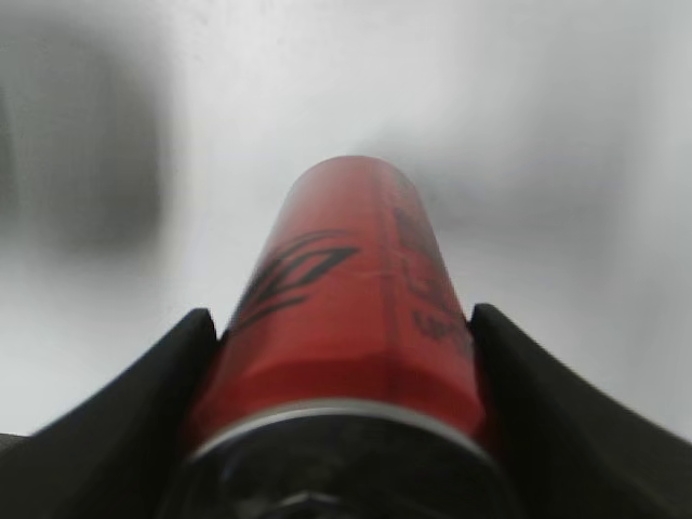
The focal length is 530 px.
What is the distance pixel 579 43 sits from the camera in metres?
0.242

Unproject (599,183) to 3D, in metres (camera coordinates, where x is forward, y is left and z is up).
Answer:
(0.261, -0.123, 0.028)

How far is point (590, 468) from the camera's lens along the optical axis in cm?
6.6

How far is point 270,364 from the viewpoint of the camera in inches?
2.88

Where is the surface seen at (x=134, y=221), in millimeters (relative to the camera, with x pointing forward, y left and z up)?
(288, 116, 10)

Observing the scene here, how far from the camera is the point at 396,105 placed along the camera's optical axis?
257mm

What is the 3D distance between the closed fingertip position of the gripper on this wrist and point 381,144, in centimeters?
16.1

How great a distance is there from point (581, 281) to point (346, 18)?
176mm

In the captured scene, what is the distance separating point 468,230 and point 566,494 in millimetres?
207

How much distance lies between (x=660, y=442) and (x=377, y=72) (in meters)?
0.213

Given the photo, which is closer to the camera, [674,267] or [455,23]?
[455,23]

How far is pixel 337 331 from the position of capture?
0.078m

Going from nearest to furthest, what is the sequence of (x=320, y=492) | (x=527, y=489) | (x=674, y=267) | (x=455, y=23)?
(x=320, y=492) < (x=527, y=489) < (x=455, y=23) < (x=674, y=267)

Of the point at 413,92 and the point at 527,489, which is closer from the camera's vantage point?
the point at 527,489

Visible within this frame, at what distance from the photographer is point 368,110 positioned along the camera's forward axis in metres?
0.259

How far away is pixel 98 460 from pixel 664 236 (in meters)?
0.277

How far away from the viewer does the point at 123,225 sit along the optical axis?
0.951ft

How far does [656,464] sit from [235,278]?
25.1cm

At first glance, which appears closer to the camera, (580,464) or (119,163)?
(580,464)

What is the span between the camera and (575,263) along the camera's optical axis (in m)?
0.275

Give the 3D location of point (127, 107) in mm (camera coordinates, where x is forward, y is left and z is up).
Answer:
(269, 111, 67)

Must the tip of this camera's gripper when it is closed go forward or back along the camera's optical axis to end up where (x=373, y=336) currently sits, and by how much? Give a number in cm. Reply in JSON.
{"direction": "back", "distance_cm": 4.4}

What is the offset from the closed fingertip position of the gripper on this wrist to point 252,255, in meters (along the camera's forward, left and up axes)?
(0.168, 0.051, 0.017)

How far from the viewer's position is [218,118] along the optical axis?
267mm

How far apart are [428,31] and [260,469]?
0.733 ft

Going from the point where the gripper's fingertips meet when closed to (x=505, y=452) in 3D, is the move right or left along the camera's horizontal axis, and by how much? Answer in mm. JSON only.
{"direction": "right", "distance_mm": 26}

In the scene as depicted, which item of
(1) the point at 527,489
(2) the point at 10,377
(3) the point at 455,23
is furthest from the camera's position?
(2) the point at 10,377
